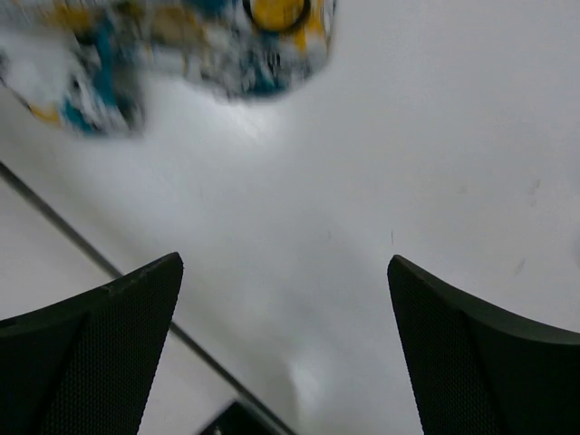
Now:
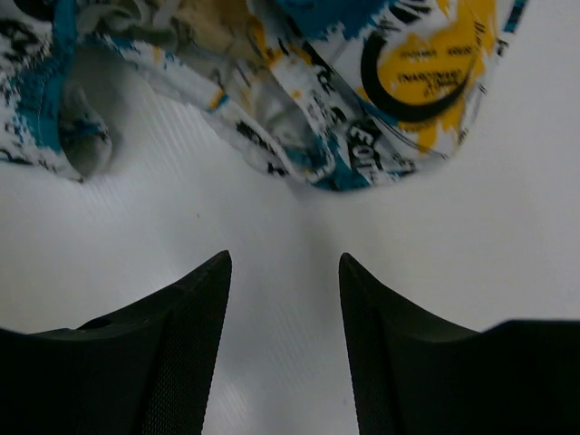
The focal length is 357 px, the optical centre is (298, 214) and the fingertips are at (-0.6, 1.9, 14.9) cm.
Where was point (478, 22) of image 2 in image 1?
out of view
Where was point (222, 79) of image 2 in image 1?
[187, 56]
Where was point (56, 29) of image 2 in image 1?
[102, 56]
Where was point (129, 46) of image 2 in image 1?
[134, 53]
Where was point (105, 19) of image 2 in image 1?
[120, 44]
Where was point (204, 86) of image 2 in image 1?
[176, 62]
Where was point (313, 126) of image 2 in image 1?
[234, 57]
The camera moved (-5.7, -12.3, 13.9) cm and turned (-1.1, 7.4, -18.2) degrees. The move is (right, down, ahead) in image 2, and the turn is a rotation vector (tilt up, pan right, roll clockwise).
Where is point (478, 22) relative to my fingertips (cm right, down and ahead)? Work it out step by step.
In image 1: out of view, so can't triangulate
Estimated depth ≈ 16.9 cm
Right of the camera ≈ 8.6 cm
Down from the camera ≈ -9.3 cm
Offset = (right, down, depth) - fingertips = (8.6, -9.3, 16.9) - (-0.6, 1.9, 14.9) = (9.2, -11.2, 2.0) cm
If I closed now, would that point be between the fingertips? no
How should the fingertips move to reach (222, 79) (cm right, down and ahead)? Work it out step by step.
In image 1: (187, 56)
Lens distortion: small
With the camera's turn undone = (187, 56) rotated by (1.1, -7.4, 18.2) degrees = (194, 5)
Disparity in y = 5 - 79 = -74 px
Pixels from centre = 5 - 214 = -209 px
Depth = (focal length · move down - pixels from centre · move ahead) / disparity = (357 · (-12.3) - (-209) · 13.9) / (-74) = (-4391.1 - (-2905.1)) / (-74) = -1486 / (-74) = 20.1 cm
Right of the camera = (x - centre x) · depth / focal length = (222 - 298) · 20.1 / 357 = -4.3 cm
Down from the camera = (y - centre y) · depth / focal length = (79 - 214) · 20.1 / 357 = -7.6 cm
Offset = (right, down, depth) - fingertips = (-4.3, -7.6, 20.1) - (-0.6, 1.9, 14.9) = (-3.7, -9.5, 5.2) cm
If I closed now, would that point be between the fingertips? no
